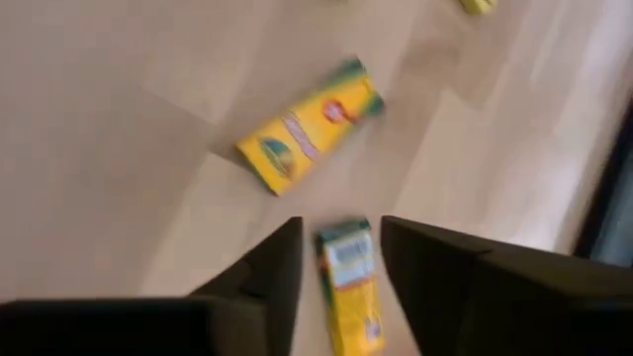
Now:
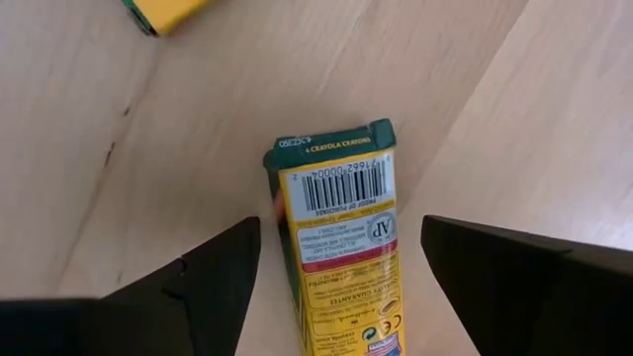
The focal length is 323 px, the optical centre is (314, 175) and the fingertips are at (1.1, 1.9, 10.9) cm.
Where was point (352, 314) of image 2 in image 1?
[358, 311]
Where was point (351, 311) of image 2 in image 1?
[357, 309]
